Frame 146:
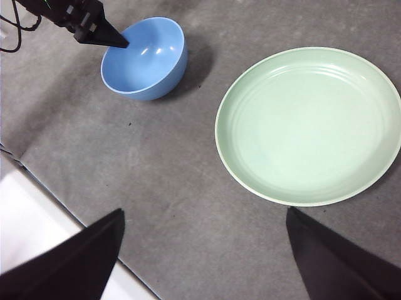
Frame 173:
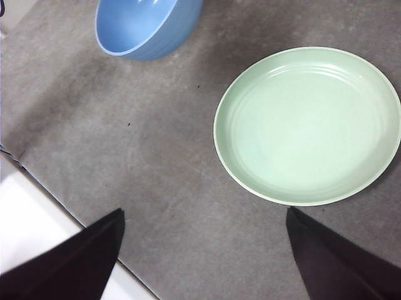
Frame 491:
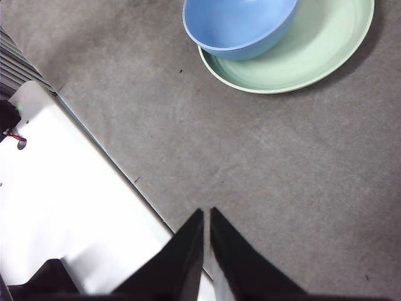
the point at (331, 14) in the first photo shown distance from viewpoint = 16 inches
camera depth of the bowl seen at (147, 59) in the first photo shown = 19 inches
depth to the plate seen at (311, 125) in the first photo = 13 inches
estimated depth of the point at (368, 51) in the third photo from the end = 14 inches
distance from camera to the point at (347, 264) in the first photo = 3 inches
